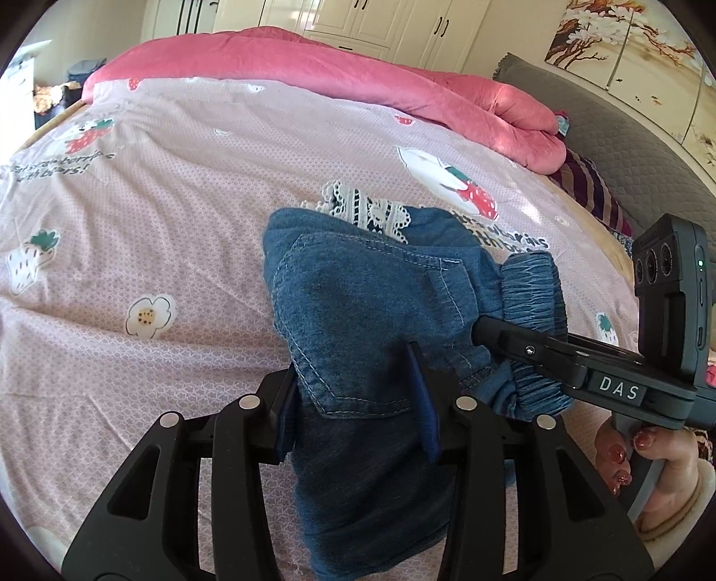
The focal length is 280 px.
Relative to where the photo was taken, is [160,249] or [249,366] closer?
[249,366]

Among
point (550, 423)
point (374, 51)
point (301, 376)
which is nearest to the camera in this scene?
point (550, 423)

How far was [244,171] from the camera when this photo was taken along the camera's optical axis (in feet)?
0.753

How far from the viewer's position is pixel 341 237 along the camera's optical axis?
0.432 ft

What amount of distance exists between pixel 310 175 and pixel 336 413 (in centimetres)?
22.9

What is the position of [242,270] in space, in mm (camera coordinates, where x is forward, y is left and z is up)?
(165, 73, 9)

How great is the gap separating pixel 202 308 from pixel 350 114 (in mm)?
408

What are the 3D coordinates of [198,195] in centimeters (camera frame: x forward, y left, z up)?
(19.3, 13.1, 7.5)

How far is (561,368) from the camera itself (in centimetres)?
9.4

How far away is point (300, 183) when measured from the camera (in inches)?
9.43

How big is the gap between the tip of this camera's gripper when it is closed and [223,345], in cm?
7.2

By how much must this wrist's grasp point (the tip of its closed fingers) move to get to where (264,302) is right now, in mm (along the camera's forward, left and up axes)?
(26, 55, 25)

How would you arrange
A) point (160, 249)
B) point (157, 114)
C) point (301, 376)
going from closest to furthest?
point (301, 376)
point (160, 249)
point (157, 114)

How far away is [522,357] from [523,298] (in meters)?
0.034

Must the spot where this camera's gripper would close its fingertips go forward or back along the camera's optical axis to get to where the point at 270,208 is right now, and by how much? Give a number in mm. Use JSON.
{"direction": "forward", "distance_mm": 76}

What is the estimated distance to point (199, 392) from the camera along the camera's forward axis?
11.1 centimetres

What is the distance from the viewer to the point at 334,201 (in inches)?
6.78

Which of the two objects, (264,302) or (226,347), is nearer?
(226,347)

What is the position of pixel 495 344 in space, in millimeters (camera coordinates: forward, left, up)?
(129, -72, -31)

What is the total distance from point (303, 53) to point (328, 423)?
65.4 centimetres

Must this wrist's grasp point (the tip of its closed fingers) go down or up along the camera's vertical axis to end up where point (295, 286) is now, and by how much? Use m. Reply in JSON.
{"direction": "up", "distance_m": 0.034}

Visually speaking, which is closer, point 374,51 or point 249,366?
point 249,366

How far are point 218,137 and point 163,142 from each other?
0.071m

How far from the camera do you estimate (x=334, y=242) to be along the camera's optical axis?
0.128 metres

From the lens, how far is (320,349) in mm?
95

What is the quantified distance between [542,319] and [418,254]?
0.077 meters

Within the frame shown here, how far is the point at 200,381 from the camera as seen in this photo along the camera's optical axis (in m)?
0.115
